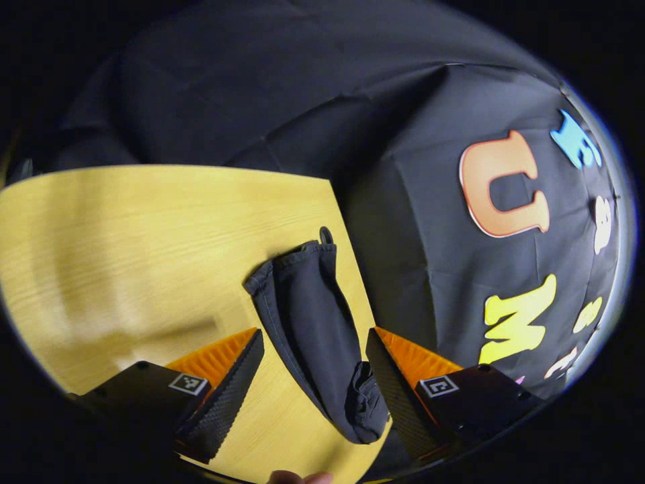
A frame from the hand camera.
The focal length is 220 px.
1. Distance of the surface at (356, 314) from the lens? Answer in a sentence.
The camera sees the surface at (356, 314) at a depth of 50.2 centimetres.
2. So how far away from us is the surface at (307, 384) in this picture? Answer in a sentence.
The surface at (307, 384) lies at roughly 23.4 centimetres from the camera.
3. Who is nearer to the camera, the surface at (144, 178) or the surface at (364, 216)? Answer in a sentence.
For the surface at (144, 178) versus the surface at (364, 216), closer to the camera is the surface at (144, 178).
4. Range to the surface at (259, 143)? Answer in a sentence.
From the lens, the surface at (259, 143) is about 57.2 centimetres away.
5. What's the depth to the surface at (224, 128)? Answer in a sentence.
The surface at (224, 128) sits 48.6 centimetres from the camera.
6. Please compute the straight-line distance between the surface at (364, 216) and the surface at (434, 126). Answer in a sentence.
The real-world distance between the surface at (364, 216) and the surface at (434, 126) is approximately 34.6 centimetres.
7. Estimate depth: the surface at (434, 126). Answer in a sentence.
Seen from the camera, the surface at (434, 126) lies at a depth of 43.0 centimetres.
